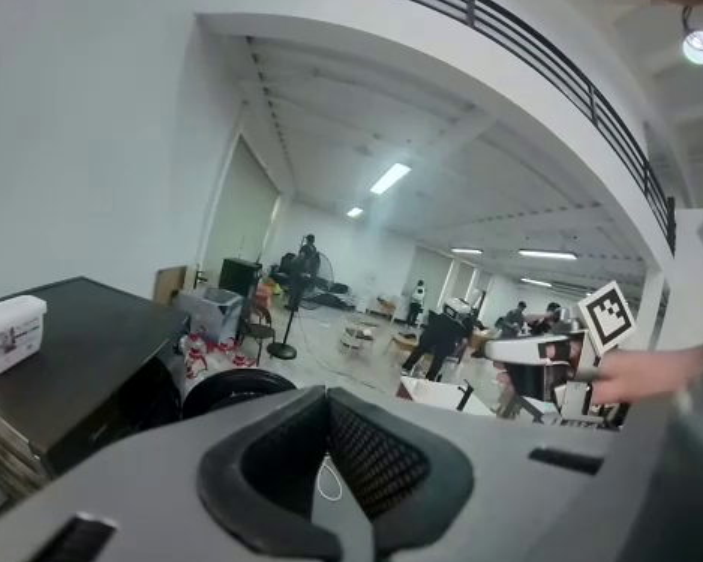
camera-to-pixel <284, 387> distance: 30.2 inches
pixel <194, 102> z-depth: 43.8 inches
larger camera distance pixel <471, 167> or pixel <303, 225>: pixel <303, 225>
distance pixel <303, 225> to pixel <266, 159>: 86.8 inches
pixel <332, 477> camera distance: 42.1 inches
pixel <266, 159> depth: 132.3 inches
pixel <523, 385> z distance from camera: 10.1 inches
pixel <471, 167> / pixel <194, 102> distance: 114.2 inches
